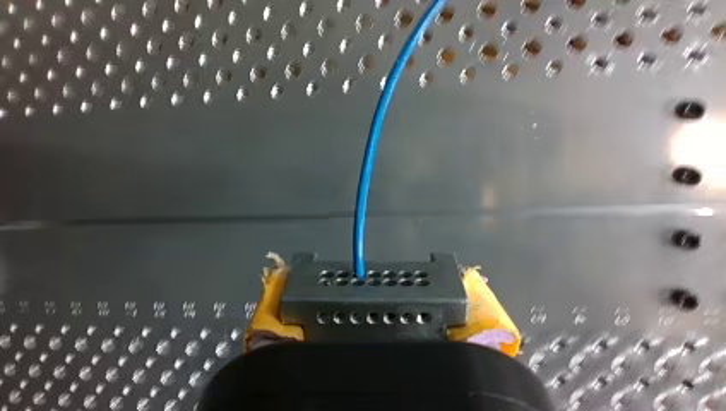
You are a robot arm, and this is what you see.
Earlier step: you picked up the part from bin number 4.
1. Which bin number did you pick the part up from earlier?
Bin number 4
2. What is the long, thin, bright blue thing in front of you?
It is a blue cable.
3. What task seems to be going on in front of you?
Wiring a connector
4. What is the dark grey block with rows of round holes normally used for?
It is normally used for making electrical connections.
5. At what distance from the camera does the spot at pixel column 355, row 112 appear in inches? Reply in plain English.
10.5 inches from the camera.
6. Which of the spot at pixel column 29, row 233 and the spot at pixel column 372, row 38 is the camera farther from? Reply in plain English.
The spot at pixel column 29, row 233, I'd say.
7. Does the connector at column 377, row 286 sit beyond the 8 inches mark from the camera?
no
